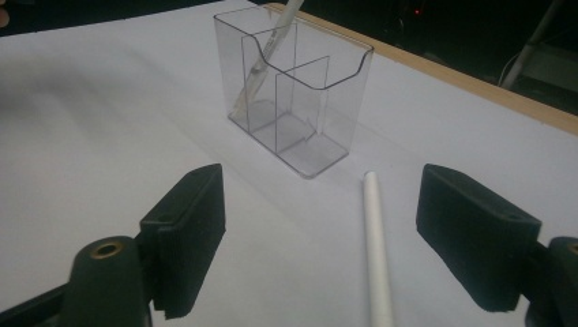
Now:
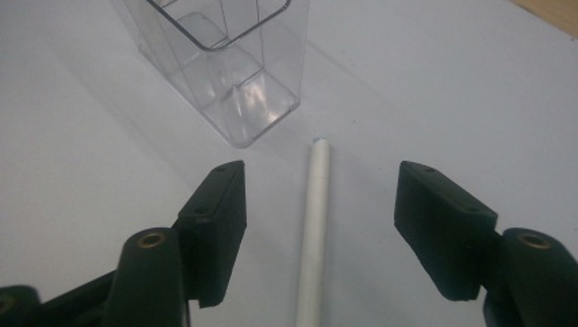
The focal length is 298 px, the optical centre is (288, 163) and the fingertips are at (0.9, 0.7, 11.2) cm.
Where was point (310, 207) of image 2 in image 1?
[370, 216]
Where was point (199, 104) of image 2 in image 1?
[276, 149]
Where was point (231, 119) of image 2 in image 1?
[300, 159]
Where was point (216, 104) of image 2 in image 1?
[289, 149]
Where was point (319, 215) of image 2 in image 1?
[378, 221]
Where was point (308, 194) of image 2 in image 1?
[366, 207]
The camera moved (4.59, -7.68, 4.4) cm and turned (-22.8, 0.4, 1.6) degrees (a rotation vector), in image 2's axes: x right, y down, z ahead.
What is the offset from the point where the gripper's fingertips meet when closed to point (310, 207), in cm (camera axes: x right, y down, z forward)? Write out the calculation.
Match in image 1: (370, 216)
Lens distortion: small
With the camera's turn undone = (370, 216) rotated by (22.8, -0.4, -1.6) degrees = (368, 93)
Parallax in y = 93 - 207 = -114 px
Pixels from centre = 93 - 163 = -70 px
Depth = (focal length * move down - pixels from centre * move ahead) / parallax = (298 * (-7.68) - (-70) * 4.4) / (-114) = (-2288.64 - (-308)) / (-114) = -1980.64 / (-114) = 17.4 cm
Right of the camera = (x - centre x) * depth / focal length = (310 - 288) * 17.4 / 298 = 1.3 cm
Down from the camera = (y - centre y) * depth / focal length = (207 - 163) * 17.4 / 298 = 2.6 cm
From the fingertips = (right, down, depth) - fingertips = (1.3, 2.6, 17.4) - (0.9, 0.7, 11.2) = (0.4, 1.9, 6.2) cm
If I closed now, would that point be between the fingertips? no
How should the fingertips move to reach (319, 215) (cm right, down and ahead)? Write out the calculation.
Match in image 1: (378, 221)
Lens distortion: small
With the camera's turn undone = (378, 221) rotated by (22.8, -0.4, -1.6) degrees = (376, 98)
Parallax in y = 98 - 215 = -117 px
Pixels from centre = 98 - 163 = -65 px
Depth = (focal length * move down - pixels from centre * move ahead) / parallax = (298 * (-7.68) - (-65) * 4.4) / (-117) = (-2288.64 - (-286)) / (-117) = -2002.64 / (-117) = 17.1 cm
Right of the camera = (x - centre x) * depth / focal length = (319 - 288) * 17.1 / 298 = 1.8 cm
Down from the camera = (y - centre y) * depth / focal length = (215 - 163) * 17.1 / 298 = 3.0 cm
From the fingertips = (right, down, depth) - fingertips = (1.8, 3.0, 17.1) - (0.9, 0.7, 11.2) = (0.9, 2.3, 5.9) cm
If I closed now, would that point be between the fingertips? no
